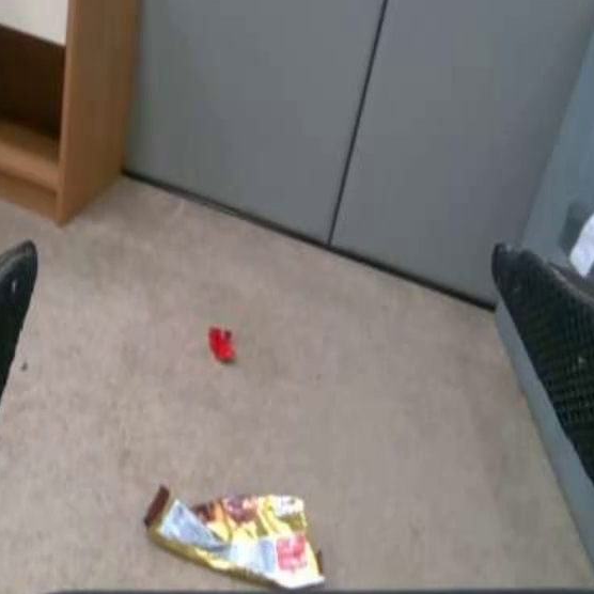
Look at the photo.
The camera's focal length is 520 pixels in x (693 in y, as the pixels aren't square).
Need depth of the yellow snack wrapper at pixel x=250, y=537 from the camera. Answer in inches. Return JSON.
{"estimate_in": 23.7}
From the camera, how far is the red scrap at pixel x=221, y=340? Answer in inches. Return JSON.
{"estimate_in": 36.7}
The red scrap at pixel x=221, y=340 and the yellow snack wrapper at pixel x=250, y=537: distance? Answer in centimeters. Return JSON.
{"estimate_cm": 35.7}
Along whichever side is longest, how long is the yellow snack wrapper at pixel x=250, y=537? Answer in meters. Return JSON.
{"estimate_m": 0.190}
